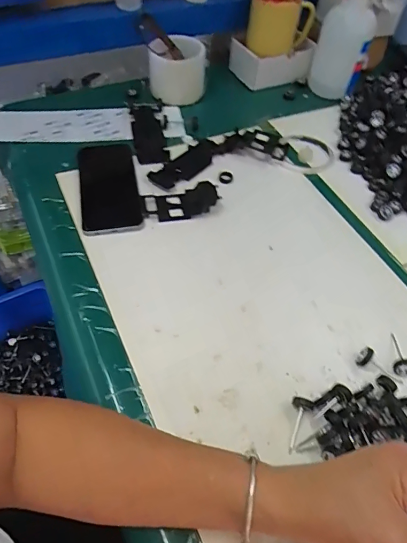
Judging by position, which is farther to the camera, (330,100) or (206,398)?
(330,100)

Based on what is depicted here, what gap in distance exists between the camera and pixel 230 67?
728 mm

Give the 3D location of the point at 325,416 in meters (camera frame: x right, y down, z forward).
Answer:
(0.108, 0.128, 0.364)

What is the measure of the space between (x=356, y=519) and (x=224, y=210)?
1.172ft

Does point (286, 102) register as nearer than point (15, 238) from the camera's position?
Yes

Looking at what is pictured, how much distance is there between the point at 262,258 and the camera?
483 mm

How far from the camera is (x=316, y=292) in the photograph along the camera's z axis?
460 millimetres

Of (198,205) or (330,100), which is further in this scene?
(330,100)

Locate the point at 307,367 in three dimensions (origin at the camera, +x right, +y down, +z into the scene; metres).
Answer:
(0.102, 0.094, 0.403)

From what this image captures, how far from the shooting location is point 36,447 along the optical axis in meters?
0.284

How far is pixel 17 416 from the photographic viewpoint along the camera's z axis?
296mm

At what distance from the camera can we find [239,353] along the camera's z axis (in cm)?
41.0

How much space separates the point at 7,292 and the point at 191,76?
66.3 centimetres

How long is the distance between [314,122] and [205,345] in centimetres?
43.7

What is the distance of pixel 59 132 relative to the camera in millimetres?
603

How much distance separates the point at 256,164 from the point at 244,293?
0.213 m

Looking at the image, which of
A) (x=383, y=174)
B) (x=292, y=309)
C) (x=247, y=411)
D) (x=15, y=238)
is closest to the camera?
(x=247, y=411)

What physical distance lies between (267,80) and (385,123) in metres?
0.217

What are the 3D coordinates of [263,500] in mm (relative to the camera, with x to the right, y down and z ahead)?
(38, 143, 256)

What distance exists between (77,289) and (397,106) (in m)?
0.527

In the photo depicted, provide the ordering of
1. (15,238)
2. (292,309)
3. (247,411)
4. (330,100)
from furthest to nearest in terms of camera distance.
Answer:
(15,238), (330,100), (292,309), (247,411)

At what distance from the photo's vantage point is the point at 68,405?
0.317m

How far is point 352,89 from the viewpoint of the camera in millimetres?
701
